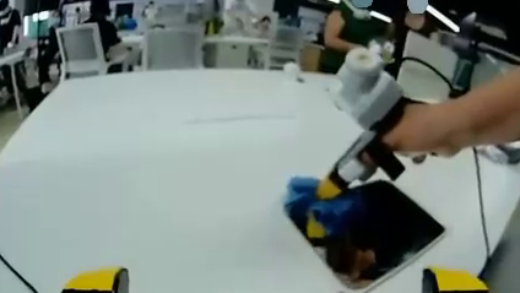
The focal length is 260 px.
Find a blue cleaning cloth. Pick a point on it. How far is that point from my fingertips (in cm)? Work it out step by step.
Where the fingertips would meet: at (263, 256), depth ≈ 12.4 cm
Blue cleaning cloth: at (334, 212), depth ≈ 32.5 cm
Ahead = object depth − fingertip depth = 32.5 − 12.4 = 20.1 cm
Right of the fingertips ≈ 8.7 cm
Down from the fingertips ≈ 2.3 cm
Distance = √(ahead² + right² + down²) = √(20.1² + 8.7² + 2.3²) = 22.0 cm
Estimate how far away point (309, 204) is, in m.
0.348
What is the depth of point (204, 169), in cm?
41.4
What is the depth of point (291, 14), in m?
3.946
